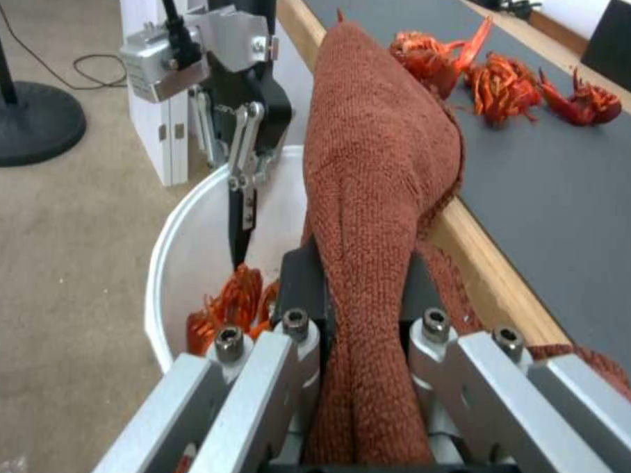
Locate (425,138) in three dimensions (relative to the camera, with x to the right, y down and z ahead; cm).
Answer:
(4.7, -3.1, 14.3)

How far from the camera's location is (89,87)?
1525 mm

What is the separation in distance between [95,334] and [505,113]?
957 millimetres

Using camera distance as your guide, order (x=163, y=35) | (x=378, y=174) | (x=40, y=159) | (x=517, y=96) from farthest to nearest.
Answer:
1. (x=40, y=159)
2. (x=517, y=96)
3. (x=163, y=35)
4. (x=378, y=174)

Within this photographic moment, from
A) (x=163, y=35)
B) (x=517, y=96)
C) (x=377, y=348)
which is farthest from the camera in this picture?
(x=517, y=96)

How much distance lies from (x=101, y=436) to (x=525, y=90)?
2.936 feet

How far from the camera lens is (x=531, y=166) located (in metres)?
0.246

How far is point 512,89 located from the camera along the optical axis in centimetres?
26.4

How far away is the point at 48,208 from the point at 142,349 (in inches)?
21.58

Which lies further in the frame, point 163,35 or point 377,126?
point 163,35

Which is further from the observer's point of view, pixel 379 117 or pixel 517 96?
pixel 517 96

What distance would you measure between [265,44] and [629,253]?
0.813 ft

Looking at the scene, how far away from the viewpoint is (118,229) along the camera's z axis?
3.577 feet

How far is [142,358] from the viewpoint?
845 mm

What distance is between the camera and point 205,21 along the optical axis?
208 mm

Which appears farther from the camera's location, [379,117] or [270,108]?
[270,108]

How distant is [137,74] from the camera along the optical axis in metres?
0.198

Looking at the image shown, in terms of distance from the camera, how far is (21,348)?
812 millimetres

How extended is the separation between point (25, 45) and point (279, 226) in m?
2.013

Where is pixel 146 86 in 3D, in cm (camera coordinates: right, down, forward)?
(-9.7, -6.5, 19.5)

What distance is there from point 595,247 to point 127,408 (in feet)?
2.881

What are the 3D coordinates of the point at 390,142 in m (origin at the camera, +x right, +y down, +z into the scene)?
(0.028, -0.026, 0.124)

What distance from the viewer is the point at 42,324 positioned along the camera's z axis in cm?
85.6
